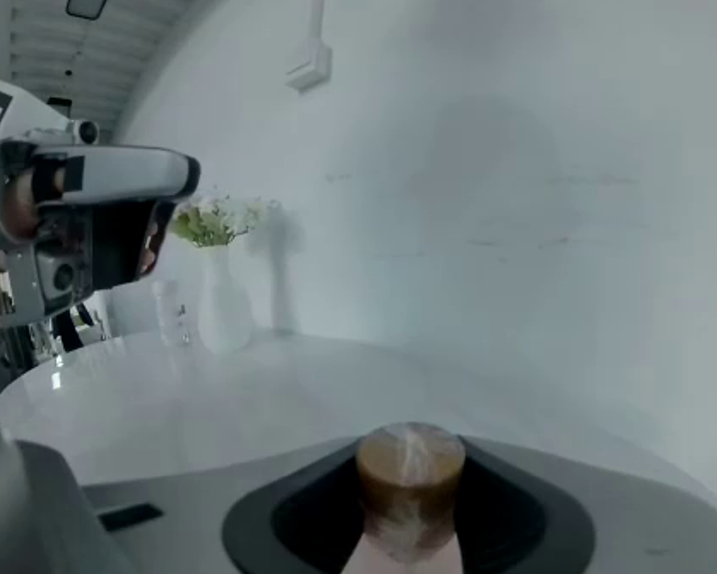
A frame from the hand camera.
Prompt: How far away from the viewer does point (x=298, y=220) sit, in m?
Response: The camera is 0.567 meters from point (x=298, y=220).

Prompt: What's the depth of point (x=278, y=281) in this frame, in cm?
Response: Estimated at 62.9 centimeters.

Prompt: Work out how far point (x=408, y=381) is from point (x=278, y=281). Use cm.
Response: 40.2 centimeters or so.

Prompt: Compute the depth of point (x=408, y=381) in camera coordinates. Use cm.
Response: Approximately 37.6 centimeters.

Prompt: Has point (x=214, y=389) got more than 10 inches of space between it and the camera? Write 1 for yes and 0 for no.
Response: 1

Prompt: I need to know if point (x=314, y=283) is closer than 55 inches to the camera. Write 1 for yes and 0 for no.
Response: 1

